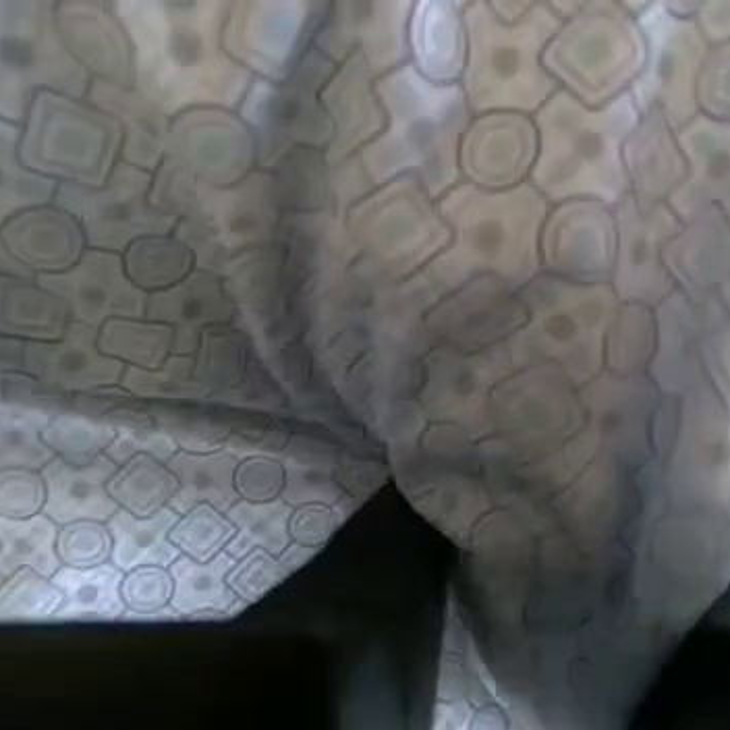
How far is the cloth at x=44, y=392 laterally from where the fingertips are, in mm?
87 left
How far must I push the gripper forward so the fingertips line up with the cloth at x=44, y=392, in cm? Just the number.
2.7
